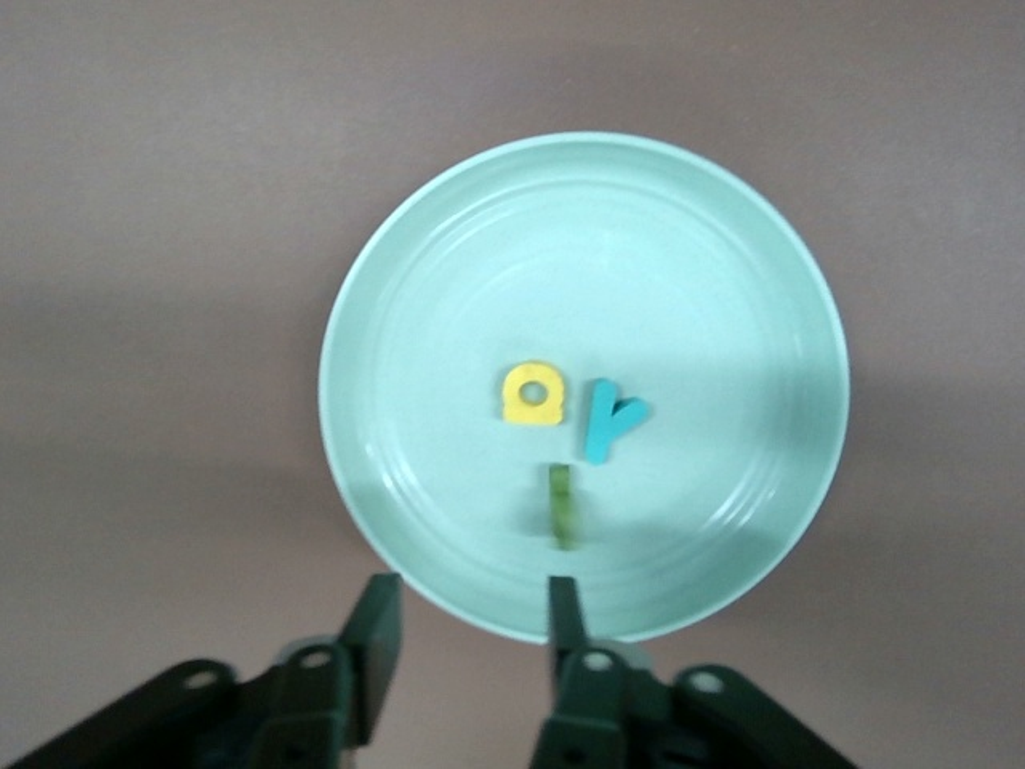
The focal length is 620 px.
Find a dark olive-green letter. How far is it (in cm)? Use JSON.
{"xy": [562, 505], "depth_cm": 26.2}
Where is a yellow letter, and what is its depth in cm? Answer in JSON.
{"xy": [532, 394], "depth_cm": 25.5}
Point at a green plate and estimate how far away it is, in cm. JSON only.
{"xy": [705, 257], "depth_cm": 23.5}
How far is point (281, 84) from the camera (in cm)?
24.3
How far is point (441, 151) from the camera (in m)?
0.24
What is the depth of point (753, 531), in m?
0.25
